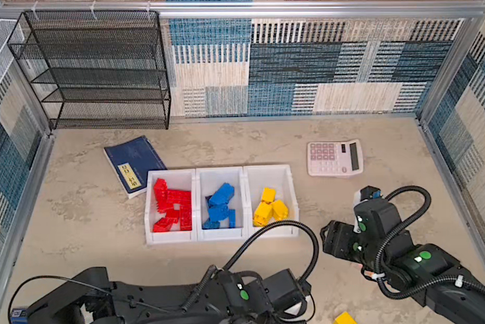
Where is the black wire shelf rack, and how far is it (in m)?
(88, 69), 1.114 m
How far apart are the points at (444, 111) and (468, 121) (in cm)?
12.2
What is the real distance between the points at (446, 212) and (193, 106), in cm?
76.1
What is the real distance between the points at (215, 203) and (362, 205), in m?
0.41
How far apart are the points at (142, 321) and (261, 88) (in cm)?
84.6
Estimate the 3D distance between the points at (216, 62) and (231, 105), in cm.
15.8
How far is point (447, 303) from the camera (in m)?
0.54
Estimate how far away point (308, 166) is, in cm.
110.5
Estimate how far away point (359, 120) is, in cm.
123.2
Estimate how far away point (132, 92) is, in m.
1.19
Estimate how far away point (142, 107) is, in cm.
122.1
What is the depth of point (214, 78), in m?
1.15
